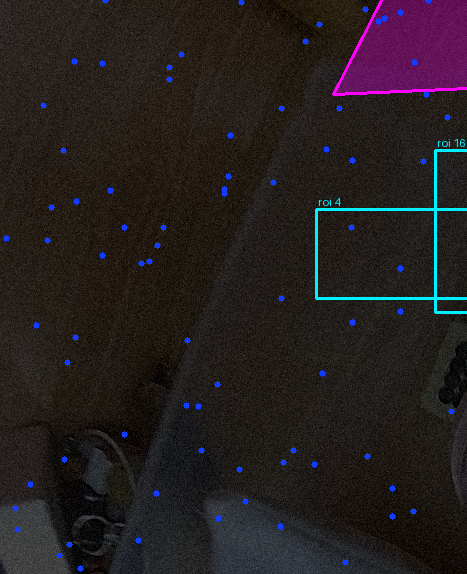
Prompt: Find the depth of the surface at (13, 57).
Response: ~22.6 centimeters

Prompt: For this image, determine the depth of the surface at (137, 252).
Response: ~29.9 centimeters

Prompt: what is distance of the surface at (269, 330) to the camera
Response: ~20.5 centimeters

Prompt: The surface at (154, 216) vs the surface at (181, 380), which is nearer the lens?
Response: The surface at (181, 380)

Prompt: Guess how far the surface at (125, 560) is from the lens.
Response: ~20.7 centimeters

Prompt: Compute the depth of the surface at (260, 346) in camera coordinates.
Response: ~20.6 centimeters

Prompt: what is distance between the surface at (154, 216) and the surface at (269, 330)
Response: ~12.5 centimeters

